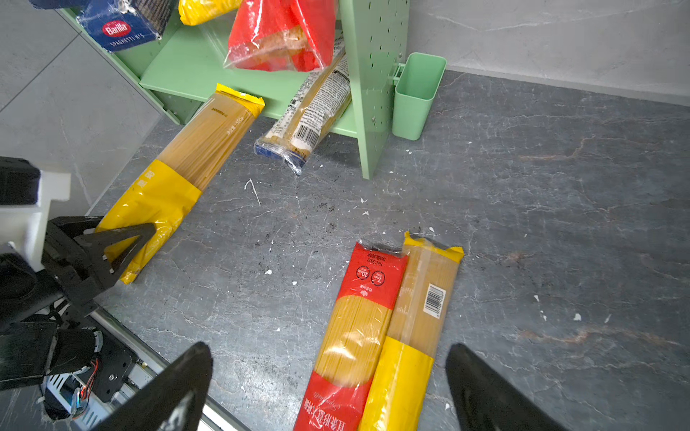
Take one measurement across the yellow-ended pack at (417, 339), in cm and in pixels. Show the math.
Actual size ~ 6.6 cm
Edges: (387, 332), (437, 344)
Apparent size = sqrt((437 - 387)**2 + (344 - 332)**2) = 51 px
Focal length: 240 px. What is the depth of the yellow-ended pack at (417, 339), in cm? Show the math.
Distance = focal length * actual size / apparent size = 240 * 6.6 / 51 = 31.1 cm
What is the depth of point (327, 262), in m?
0.413
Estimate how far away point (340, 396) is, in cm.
31.1
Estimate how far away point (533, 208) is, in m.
0.383
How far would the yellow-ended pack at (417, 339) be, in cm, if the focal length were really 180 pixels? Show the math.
Distance = focal length * actual size / apparent size = 180 * 6.6 / 51 = 23.3 cm
